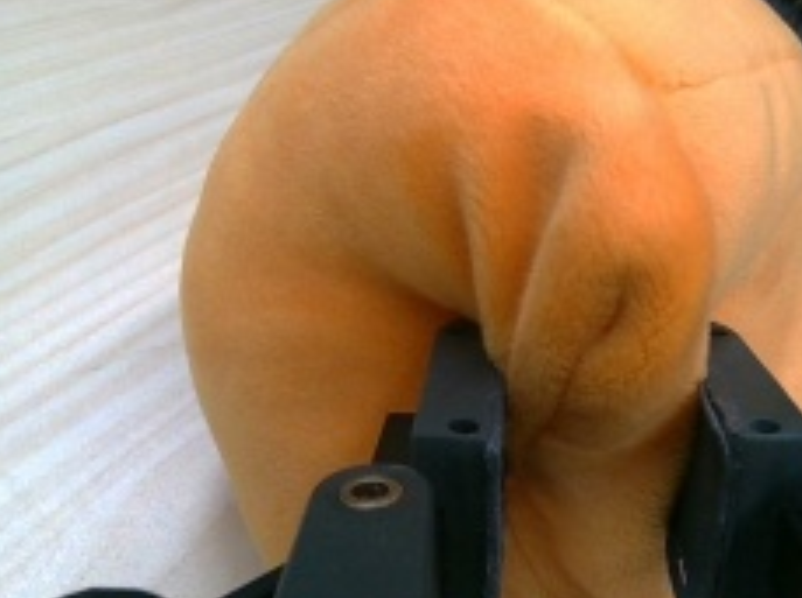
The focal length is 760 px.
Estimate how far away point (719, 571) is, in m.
0.08
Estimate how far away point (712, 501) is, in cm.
7.8
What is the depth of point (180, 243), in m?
0.20
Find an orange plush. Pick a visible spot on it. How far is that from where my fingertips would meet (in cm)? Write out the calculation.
Where the fingertips would meet: at (580, 389), depth ≈ 11.4 cm
Orange plush: at (597, 354), depth ≈ 8.0 cm
Ahead = object depth - fingertip depth = 8.0 - 11.4 = -3.4 cm
Right of the fingertips ≈ -0.1 cm
Down from the fingertips ≈ -0.6 cm
Total distance = √(ahead² + right² + down²) = √((-3.4)² + (-0.1)² + (-0.6)²) = 3.5 cm
